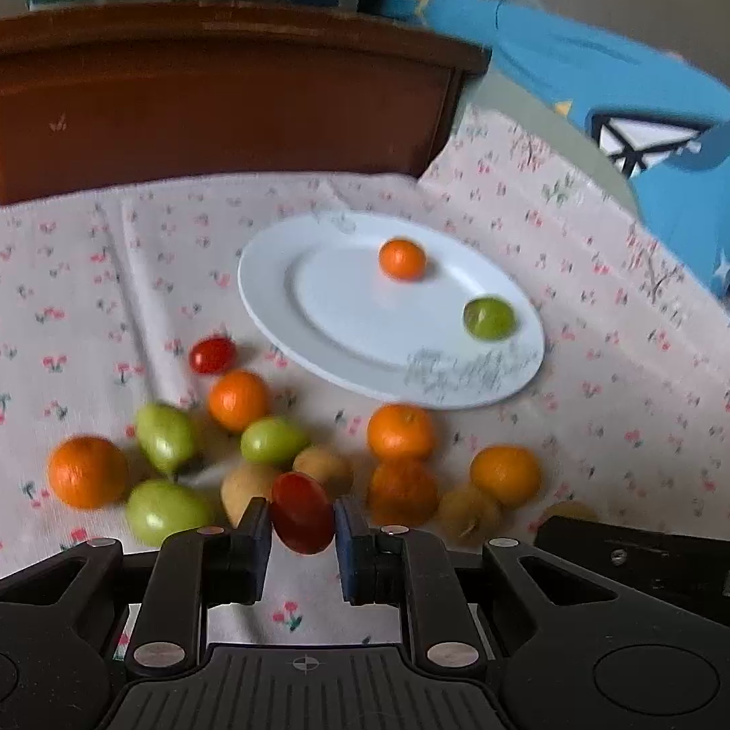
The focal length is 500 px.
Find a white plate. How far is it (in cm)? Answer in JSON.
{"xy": [379, 337], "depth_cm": 29.4}
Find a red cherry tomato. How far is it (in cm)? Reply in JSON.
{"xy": [211, 355], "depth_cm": 25.0}
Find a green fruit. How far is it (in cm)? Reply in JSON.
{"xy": [159, 506], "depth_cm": 17.5}
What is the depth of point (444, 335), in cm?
30.7
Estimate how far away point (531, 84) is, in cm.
36.6
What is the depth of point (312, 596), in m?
0.181
